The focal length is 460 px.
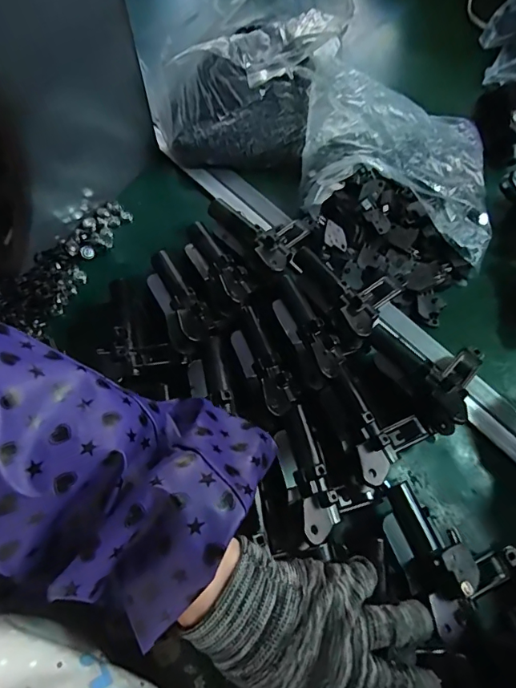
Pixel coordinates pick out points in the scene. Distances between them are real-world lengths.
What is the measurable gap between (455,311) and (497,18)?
39.5 cm

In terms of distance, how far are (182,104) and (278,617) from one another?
422mm

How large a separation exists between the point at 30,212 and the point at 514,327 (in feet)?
1.489

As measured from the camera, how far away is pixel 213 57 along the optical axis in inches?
16.54

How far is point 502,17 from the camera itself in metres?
0.550

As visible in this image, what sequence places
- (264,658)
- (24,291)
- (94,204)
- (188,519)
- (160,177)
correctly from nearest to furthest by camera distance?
1. (188,519)
2. (264,658)
3. (24,291)
4. (94,204)
5. (160,177)

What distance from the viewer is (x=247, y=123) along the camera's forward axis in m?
0.469

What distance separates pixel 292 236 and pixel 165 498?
0.273 meters

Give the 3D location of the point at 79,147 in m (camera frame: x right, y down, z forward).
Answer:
(-0.170, -0.188, 0.444)

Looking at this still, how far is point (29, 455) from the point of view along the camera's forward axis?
209mm

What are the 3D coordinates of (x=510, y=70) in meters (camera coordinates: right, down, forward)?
(0.297, -0.321, 0.547)

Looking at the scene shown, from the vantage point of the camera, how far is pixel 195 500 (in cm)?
21.5

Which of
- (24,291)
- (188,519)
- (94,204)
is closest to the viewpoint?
(188,519)

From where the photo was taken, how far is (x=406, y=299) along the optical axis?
0.425m

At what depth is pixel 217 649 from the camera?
0.762 feet

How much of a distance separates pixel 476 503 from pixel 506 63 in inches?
20.13

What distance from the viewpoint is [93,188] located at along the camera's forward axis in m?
0.454

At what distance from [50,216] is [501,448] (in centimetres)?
44.1

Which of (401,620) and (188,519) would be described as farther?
(401,620)

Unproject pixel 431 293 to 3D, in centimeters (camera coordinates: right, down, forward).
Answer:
(16.0, -4.6, 42.9)

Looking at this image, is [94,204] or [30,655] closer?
[30,655]

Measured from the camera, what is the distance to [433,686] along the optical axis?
0.260 metres

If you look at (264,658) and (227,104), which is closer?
(264,658)
